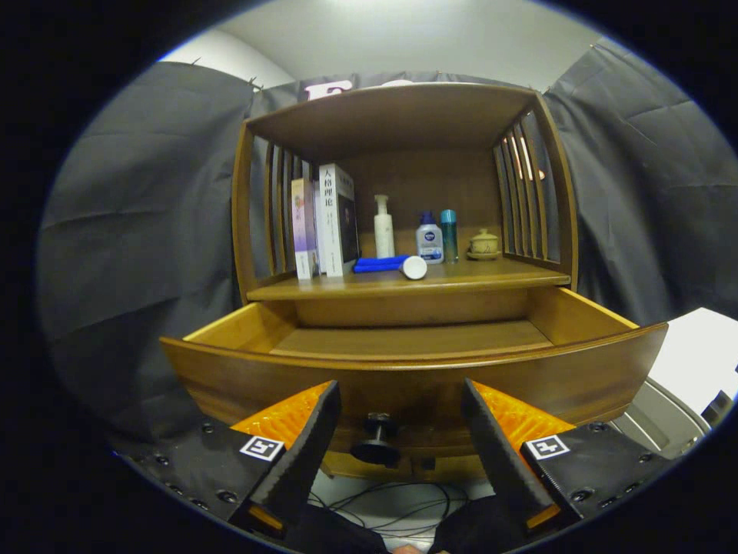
**Question:** Compute the depth of the small lidded pot at (483, 244) in camera coordinates.
A: 950 mm
B: 532 mm
**Answer:** B: 532 mm

**Question:** Where along the depth axis is the cabinet at (403, 115), counting from the camera?
A: 408 mm
B: 882 mm
**Answer:** A: 408 mm

**Question:** What distance is the small blue-capped bottle at (430, 240) from the camera at?
A: 777 mm
B: 551 mm
**Answer:** B: 551 mm

**Question:** What's the camera depth reading for the white pump bottle at (383, 227)?
A: 131 mm
B: 574 mm
C: 275 mm
D: 1200 mm
**Answer:** B: 574 mm

**Question:** From this vantage point, how far off is the point at (271, 291)?
A: 236 mm
B: 80 mm
C: 407 mm
D: 137 mm
**Answer:** C: 407 mm

**Question:** Measure the straight-line distance from the small lidded pot at (483, 244) to the white pump bottle at (383, 227).
A: 138 mm
B: 236 mm
C: 406 mm
**Answer:** B: 236 mm

**Question:** Need depth of the point at (393, 307) from the camera.
A: 458 mm
B: 774 mm
**Answer:** A: 458 mm

